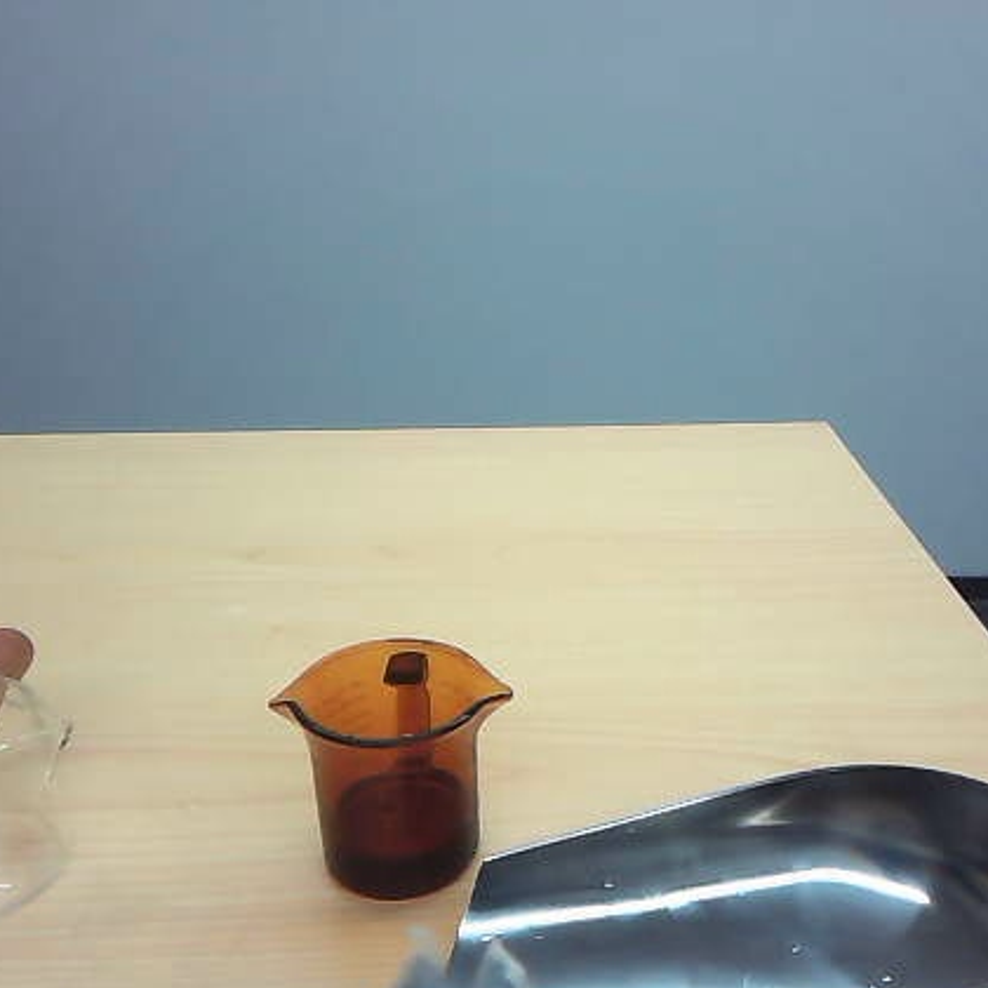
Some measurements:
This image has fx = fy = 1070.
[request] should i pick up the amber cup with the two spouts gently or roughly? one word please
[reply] gently
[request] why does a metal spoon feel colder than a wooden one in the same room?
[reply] metal conducts heat away from your hand faster than wood does.
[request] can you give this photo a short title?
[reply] amber cup and metal scoop
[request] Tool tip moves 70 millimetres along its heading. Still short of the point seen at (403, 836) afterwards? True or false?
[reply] true
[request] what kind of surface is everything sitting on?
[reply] it's all on a light wood-grain tabletop.
